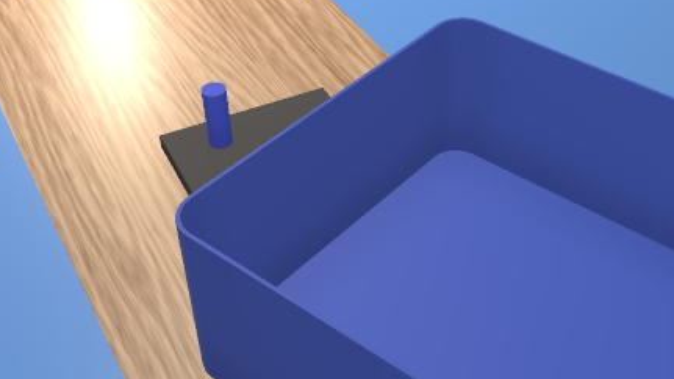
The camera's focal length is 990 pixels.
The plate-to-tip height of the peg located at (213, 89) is 45 millimeters.
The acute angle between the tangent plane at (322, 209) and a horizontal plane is 90°.
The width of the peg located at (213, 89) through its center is 17 millimeters.
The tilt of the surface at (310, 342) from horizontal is 90°.
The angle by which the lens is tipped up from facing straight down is 49°.
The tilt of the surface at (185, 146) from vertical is 90°.
